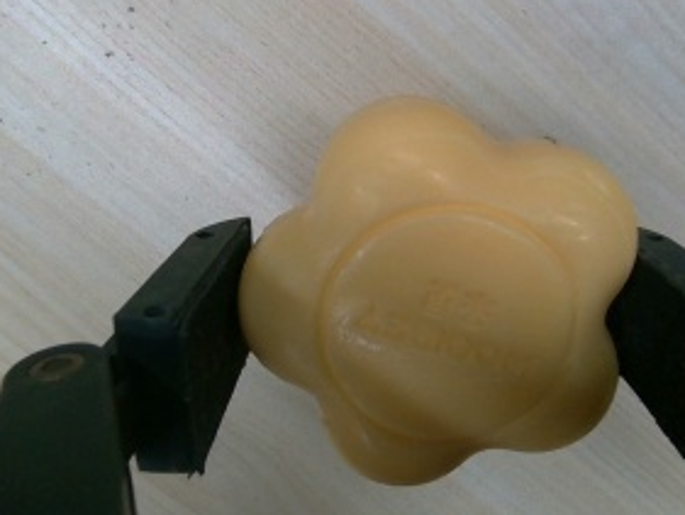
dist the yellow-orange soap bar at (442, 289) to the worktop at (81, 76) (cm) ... 11.2
